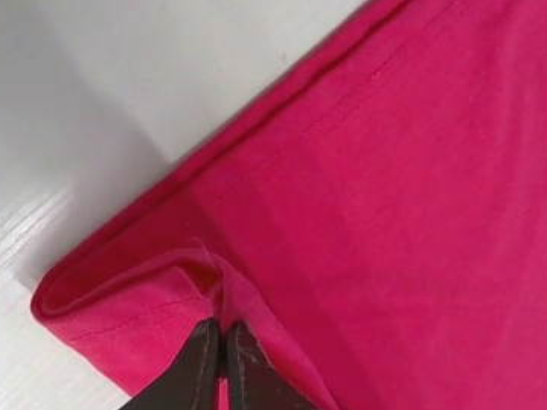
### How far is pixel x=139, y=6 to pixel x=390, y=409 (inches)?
8.8 inches

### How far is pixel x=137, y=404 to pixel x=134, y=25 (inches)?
4.7 inches

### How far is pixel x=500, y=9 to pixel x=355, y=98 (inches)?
2.8 inches

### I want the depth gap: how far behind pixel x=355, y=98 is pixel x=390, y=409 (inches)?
3.0 inches

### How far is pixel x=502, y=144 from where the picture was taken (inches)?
10.5 inches

